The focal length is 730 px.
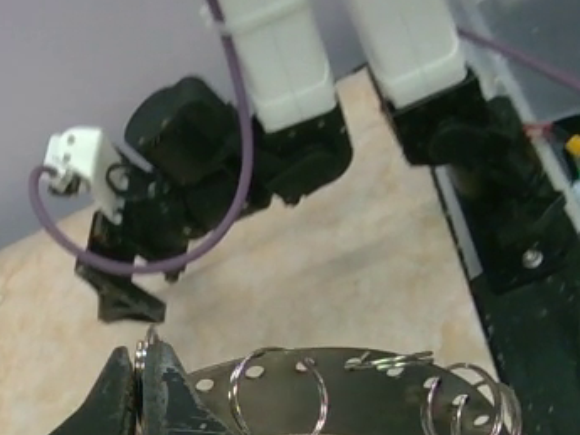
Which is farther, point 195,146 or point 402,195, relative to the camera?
point 402,195

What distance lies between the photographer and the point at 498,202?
0.607 m

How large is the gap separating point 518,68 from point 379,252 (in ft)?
0.720

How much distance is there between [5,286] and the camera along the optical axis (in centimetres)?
91.3

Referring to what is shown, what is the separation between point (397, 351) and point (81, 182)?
11.12 inches

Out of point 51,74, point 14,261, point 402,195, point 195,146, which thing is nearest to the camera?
point 195,146

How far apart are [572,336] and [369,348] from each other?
0.146 metres

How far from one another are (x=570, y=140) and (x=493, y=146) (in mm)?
119

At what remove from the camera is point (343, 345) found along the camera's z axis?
0.615m

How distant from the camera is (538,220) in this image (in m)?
0.577

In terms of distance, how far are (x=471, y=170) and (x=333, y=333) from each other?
17.1 centimetres

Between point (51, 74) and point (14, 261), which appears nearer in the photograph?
point (51, 74)

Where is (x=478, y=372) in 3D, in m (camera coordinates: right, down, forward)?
(0.130, 0.111, 0.546)

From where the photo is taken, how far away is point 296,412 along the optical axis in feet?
1.975

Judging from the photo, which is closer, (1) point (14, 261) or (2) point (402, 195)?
(2) point (402, 195)

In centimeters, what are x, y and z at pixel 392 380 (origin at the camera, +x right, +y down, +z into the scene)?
(7.4, 12.4, 56.6)

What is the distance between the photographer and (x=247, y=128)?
52.0 centimetres

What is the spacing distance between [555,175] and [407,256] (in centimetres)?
12.9

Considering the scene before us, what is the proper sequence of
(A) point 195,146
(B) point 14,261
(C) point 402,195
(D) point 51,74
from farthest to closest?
(B) point 14,261
(D) point 51,74
(C) point 402,195
(A) point 195,146

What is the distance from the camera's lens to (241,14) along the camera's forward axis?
458 millimetres

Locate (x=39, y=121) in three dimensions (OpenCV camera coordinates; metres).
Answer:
(-0.324, -0.125, 0.907)

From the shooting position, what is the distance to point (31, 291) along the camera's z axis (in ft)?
2.877

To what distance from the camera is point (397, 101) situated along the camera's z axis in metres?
0.525
